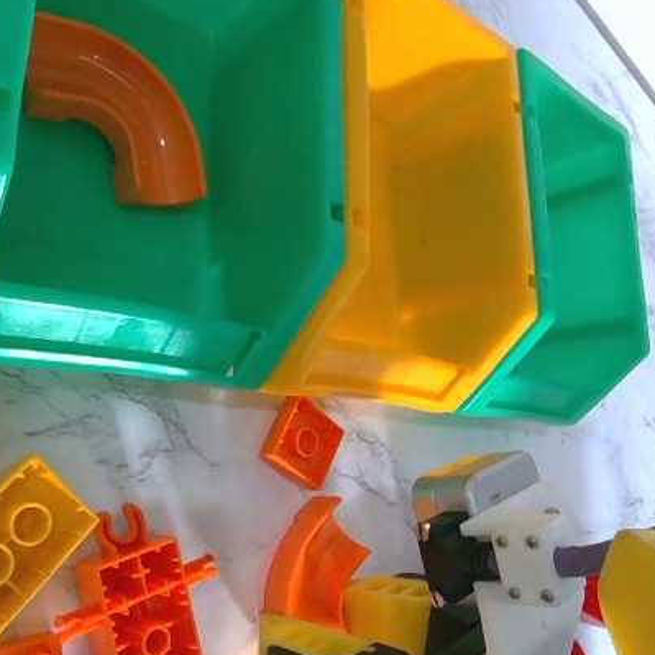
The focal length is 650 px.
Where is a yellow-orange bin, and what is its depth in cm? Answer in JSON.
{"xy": [430, 299], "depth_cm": 33.1}
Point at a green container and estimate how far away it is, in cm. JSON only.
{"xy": [54, 274], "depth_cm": 23.5}
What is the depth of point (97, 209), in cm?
25.0
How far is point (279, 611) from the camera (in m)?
0.269
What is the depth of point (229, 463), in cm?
27.3
